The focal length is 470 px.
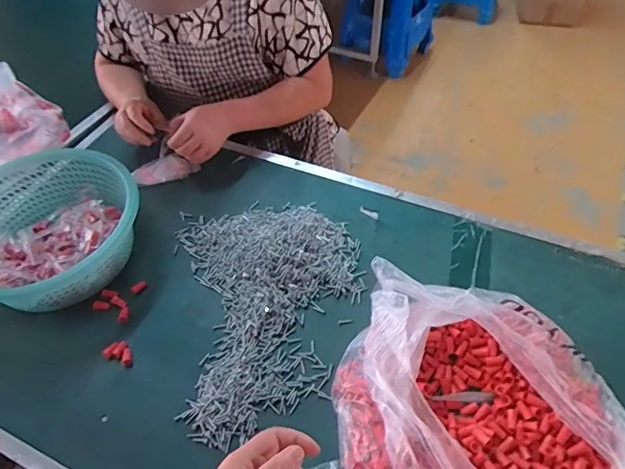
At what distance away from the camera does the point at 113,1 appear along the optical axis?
0.903 meters

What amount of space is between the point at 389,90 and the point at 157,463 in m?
2.109

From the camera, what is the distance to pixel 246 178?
85.2 cm

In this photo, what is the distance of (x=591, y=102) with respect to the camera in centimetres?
228.7

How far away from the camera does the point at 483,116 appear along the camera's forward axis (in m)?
2.197

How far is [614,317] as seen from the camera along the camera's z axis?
0.645 meters

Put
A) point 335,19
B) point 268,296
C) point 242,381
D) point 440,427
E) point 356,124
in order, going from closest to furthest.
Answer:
point 440,427 < point 242,381 < point 268,296 < point 356,124 < point 335,19

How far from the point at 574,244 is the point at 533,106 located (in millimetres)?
1785

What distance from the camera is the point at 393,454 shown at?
0.482m

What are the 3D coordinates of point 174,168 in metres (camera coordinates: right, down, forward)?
(-0.250, -0.120, 0.856)

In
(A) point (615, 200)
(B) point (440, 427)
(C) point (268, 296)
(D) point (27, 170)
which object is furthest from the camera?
(A) point (615, 200)

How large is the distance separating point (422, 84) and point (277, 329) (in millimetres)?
2044

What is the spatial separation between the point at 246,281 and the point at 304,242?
0.105 metres

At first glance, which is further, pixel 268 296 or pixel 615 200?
pixel 615 200

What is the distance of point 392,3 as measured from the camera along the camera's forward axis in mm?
2200

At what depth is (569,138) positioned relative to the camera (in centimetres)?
208.4

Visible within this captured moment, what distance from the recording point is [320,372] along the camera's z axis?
619 millimetres

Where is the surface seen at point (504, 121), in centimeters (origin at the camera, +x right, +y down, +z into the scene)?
(88.3, -52.0, 217.5)

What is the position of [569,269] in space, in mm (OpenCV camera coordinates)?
(383, 52, 703)

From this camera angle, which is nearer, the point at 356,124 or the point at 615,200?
the point at 615,200

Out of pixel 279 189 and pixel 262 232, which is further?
pixel 279 189

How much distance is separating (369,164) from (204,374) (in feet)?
4.740

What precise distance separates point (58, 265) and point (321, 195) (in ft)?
1.383
